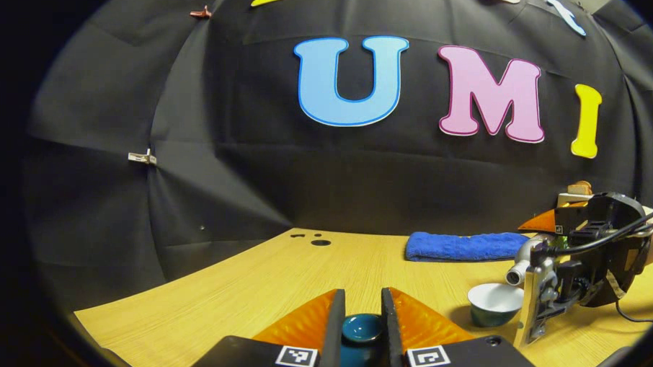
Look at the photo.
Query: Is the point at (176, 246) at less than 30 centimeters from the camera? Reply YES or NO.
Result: NO
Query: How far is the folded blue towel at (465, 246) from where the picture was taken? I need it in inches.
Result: 18.2 inches
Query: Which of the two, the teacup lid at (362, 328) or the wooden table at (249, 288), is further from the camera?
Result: the wooden table
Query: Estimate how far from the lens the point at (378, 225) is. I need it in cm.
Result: 68.2 centimeters
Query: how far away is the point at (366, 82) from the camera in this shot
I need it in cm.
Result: 59.0 centimeters
